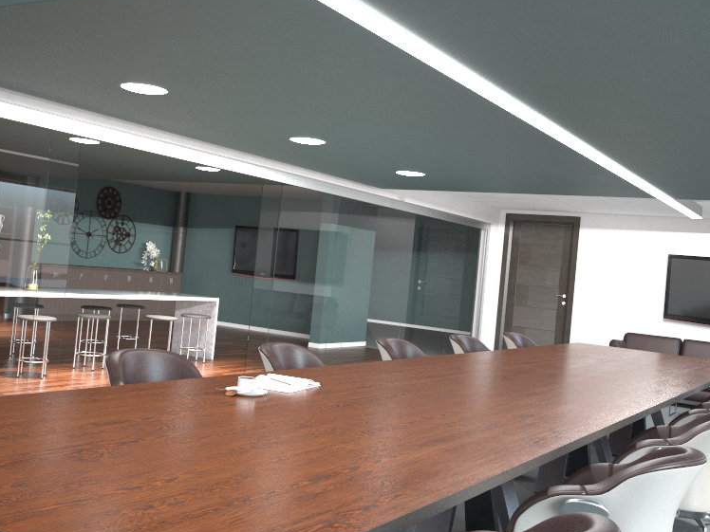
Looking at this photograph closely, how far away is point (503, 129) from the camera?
15.5 feet

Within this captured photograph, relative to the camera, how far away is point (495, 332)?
11.8m

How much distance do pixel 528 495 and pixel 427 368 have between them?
110cm

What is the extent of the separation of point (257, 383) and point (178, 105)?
238cm

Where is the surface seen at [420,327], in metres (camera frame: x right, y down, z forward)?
(0.78, 0.74, 10.12)

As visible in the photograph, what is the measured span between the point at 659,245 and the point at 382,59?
27.1 feet

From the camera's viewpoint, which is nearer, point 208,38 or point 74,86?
point 208,38

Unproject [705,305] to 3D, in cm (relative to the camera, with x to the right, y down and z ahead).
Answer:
(424, 48, 1033)

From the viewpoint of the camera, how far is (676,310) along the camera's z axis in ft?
34.5

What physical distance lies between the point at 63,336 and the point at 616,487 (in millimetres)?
9198

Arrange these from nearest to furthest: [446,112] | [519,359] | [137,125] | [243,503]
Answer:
1. [243,503]
2. [446,112]
3. [519,359]
4. [137,125]

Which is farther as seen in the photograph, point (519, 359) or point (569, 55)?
point (519, 359)

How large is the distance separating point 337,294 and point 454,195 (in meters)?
2.70

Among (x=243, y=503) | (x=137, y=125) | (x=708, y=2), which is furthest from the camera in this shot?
(x=137, y=125)

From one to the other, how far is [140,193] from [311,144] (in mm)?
8595

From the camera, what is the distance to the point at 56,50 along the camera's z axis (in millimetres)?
3763

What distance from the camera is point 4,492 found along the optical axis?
153 cm

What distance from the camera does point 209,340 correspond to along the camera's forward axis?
9.49m

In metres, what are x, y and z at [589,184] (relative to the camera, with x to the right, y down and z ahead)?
(1.90, -0.66, 6.85)

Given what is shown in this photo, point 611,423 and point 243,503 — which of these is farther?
point 611,423

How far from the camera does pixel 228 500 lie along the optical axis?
5.34ft

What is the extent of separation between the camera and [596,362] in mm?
5619

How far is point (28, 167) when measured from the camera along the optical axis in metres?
5.17
